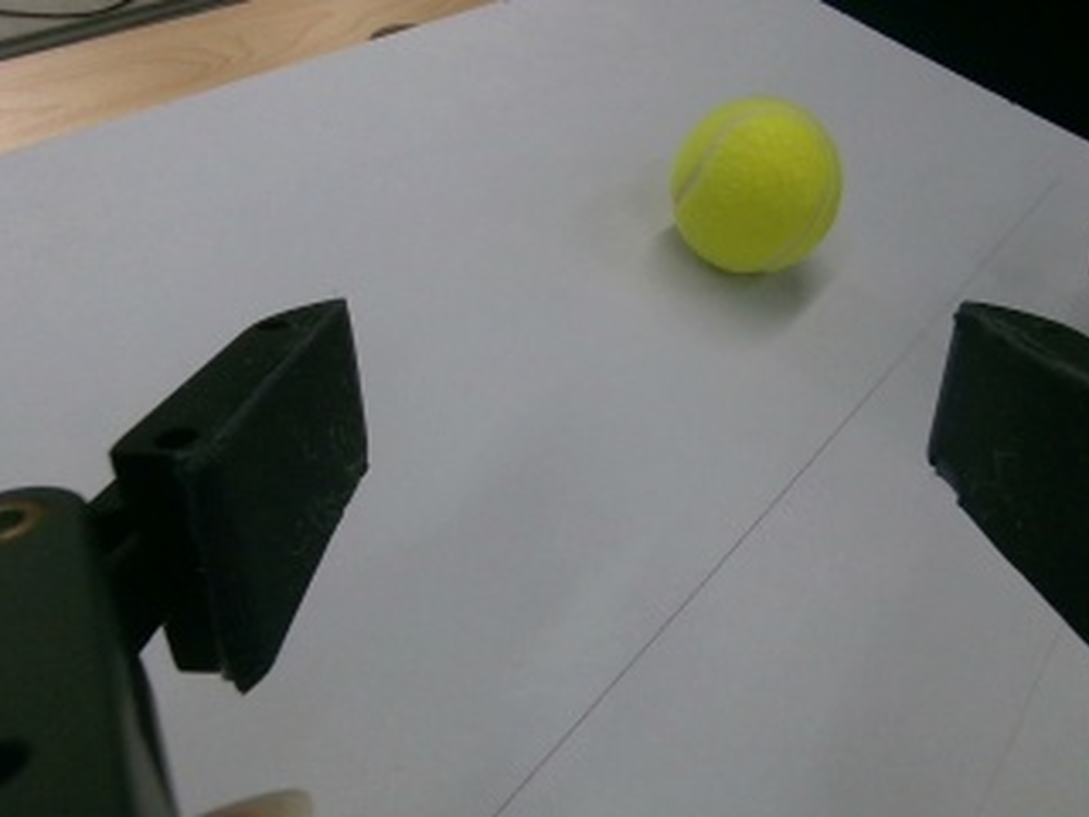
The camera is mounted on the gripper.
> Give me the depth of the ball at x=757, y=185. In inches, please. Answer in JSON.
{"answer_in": 10.4}
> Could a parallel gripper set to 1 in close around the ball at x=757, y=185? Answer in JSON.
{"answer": false}
